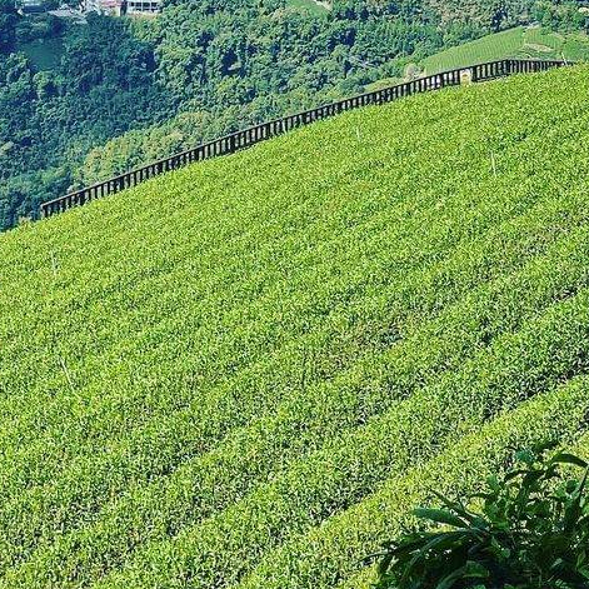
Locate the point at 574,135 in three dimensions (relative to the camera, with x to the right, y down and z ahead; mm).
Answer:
(5638, -3248, 22665)

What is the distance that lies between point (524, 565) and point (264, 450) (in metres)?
10.5

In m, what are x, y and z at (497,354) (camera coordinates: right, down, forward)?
(2.54, 0.73, 14.44)

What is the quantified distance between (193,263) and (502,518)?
1756 centimetres

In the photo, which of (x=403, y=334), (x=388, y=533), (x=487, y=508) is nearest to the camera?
(x=487, y=508)

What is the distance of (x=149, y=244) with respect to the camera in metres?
22.2

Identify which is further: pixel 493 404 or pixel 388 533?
pixel 493 404

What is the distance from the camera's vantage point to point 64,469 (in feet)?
44.8

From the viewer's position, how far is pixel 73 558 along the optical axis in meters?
11.7

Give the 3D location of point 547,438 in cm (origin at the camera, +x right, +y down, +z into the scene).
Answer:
(253, 142, 1167)

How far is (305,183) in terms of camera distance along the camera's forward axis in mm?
23962

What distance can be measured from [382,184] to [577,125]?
14.0 ft

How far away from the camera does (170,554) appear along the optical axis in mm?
11493

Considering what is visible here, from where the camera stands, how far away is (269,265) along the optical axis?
19.6 meters

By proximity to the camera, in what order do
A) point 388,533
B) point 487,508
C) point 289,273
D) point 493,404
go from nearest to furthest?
point 487,508, point 388,533, point 493,404, point 289,273

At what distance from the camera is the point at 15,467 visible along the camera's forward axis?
13.9 metres

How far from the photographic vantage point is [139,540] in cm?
1194

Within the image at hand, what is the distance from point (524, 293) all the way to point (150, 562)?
7.21 m

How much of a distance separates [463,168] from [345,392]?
929cm

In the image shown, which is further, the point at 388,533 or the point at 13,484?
the point at 13,484

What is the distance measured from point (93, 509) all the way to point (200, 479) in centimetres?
128

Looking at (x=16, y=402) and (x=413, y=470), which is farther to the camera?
(x=16, y=402)

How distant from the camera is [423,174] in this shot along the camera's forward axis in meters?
22.6
